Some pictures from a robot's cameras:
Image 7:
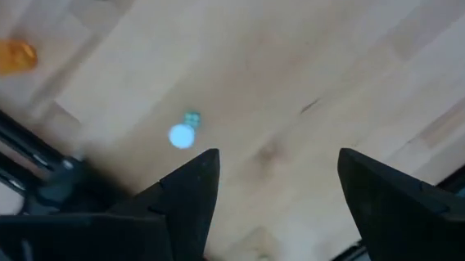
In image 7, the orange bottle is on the left.
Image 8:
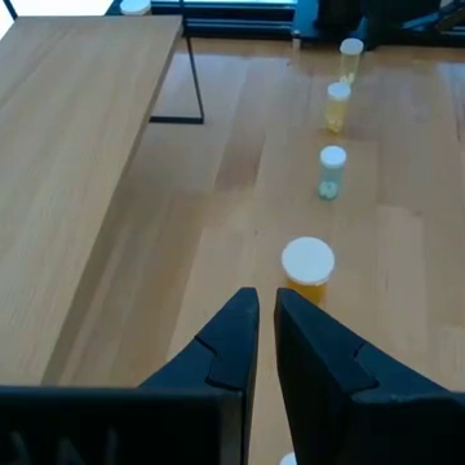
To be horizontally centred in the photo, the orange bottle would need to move left.
